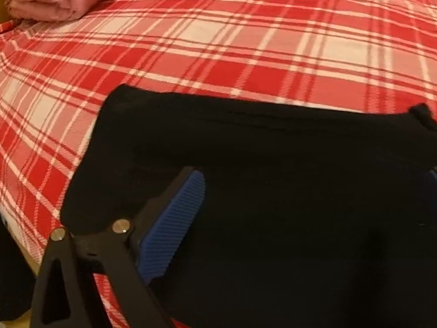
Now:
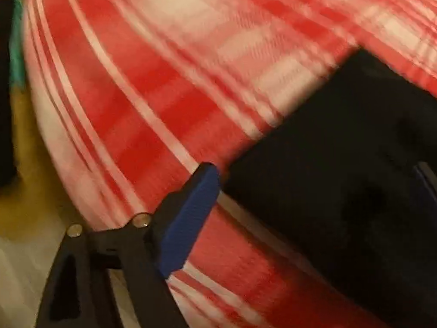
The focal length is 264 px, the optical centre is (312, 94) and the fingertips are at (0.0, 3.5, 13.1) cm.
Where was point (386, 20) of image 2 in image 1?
[188, 26]
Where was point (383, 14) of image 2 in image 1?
[187, 21]
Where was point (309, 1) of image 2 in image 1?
[118, 50]
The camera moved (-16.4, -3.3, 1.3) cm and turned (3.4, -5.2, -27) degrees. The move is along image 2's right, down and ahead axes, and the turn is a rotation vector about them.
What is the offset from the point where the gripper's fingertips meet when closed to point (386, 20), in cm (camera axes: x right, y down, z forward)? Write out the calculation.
Match in image 1: (188, 26)
Lens distortion: too large to triangulate
Depth ≈ 29.6 cm
Right of the camera ≈ 8.9 cm
Down from the camera ≈ -8.8 cm
From the fingertips = (right, down, depth) - fingertips = (8.9, -8.8, 29.6) - (0.0, 3.5, 13.1) = (8.9, -12.3, 16.5) cm
Would closing now pinch that exact spot? no
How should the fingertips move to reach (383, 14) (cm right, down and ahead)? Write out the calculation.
Match in image 1: (187, 21)
Lens distortion: too large to triangulate
Depth ≈ 30.6 cm
Right of the camera ≈ 8.8 cm
Down from the camera ≈ -9.8 cm
From the fingertips = (right, down, depth) - fingertips = (8.8, -9.8, 30.6) - (0.0, 3.5, 13.1) = (8.8, -13.3, 17.5) cm
Would closing now pinch that exact spot? no
